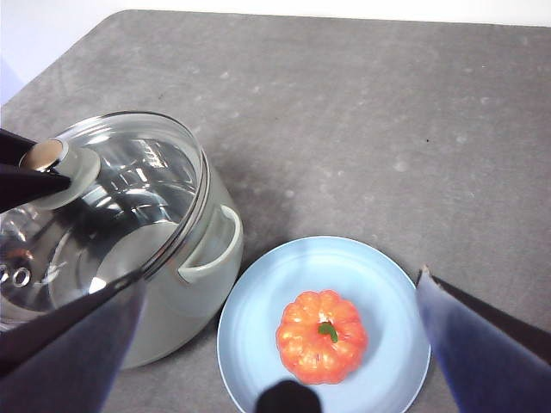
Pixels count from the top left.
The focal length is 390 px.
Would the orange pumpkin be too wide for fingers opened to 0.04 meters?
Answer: yes
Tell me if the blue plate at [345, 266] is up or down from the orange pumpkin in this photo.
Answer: up
